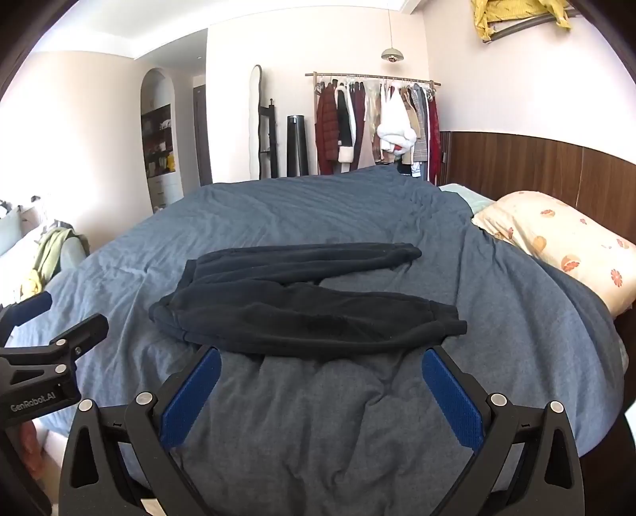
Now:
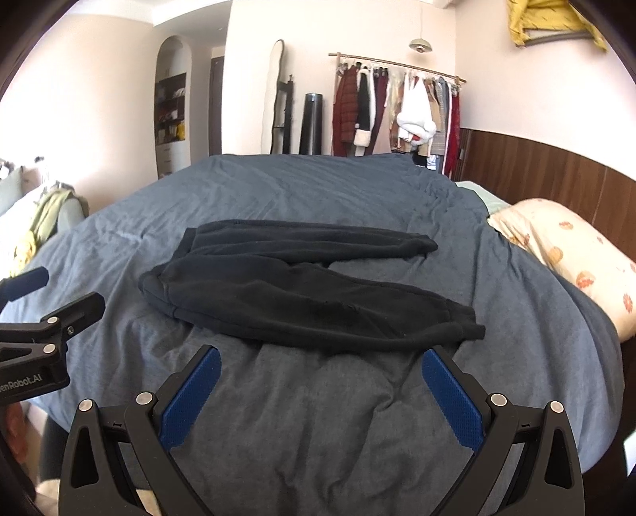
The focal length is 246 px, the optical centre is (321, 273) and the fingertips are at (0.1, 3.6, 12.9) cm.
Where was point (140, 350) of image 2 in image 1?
[156, 371]
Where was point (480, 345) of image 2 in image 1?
[464, 339]
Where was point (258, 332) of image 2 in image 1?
[259, 347]
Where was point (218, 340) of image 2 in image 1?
[225, 357]
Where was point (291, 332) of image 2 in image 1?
[288, 344]
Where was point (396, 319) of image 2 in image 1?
[382, 324]
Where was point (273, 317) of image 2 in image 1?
[271, 333]
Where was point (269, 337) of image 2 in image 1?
[269, 350]
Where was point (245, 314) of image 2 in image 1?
[246, 332]
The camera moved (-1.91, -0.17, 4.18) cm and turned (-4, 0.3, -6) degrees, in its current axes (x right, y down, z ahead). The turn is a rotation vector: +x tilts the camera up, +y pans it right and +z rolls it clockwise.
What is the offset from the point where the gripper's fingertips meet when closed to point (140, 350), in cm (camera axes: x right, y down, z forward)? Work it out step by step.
Match in image 1: (156, 371)
Lens distortion: too large to triangulate
Depth by eye: about 23.2 cm
Right of the camera: about -22.5 cm
Down from the camera: about 9.6 cm
Offset = (right, down, depth) - fingertips = (-22.5, 9.6, 23.2) - (0.1, 3.6, 12.9) = (-22.6, 6.0, 10.3) cm
Between the fingers? no
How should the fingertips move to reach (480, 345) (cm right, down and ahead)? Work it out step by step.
Match in image 1: (464, 339)
Lens distortion: too large to triangulate
Depth by eye: about 27.6 cm
Right of the camera: about 21.8 cm
Down from the camera: about 9.9 cm
Offset = (right, down, depth) - fingertips = (21.8, 9.9, 27.6) - (0.1, 3.6, 12.9) = (21.7, 6.3, 14.7) cm
Between the fingers? no
